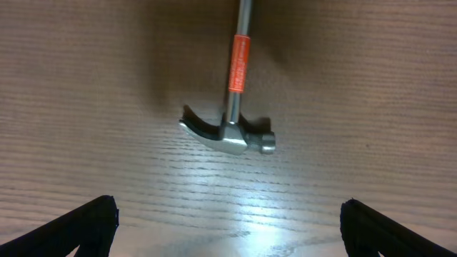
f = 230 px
### fingertips—the hammer distance? Roughly is fine.
66mm

